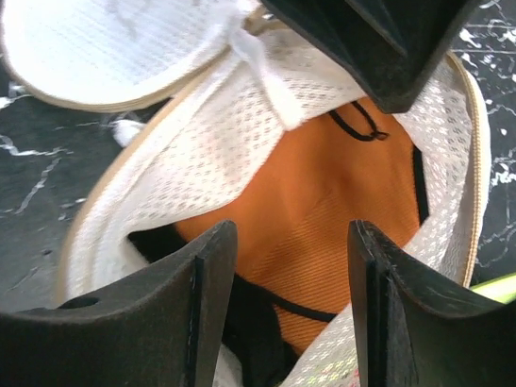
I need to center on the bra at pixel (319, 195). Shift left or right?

I'm going with right.

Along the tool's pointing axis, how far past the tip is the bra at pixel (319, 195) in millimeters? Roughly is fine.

Approximately 46 mm.

